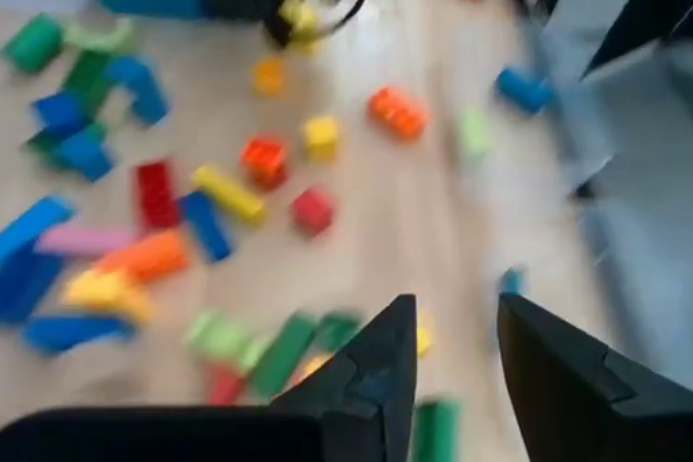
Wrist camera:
- To center the gripper on the dark green block seen at (272, 371), go left or right?
- Left.
- Gripper vs the dark green block seen at (272, 371) in the camera picture: move up or move down to point straight at it?
- Down.
- i need the depth for the dark green block seen at (272, 371)
A rough figure will do.
- 361 millimeters.
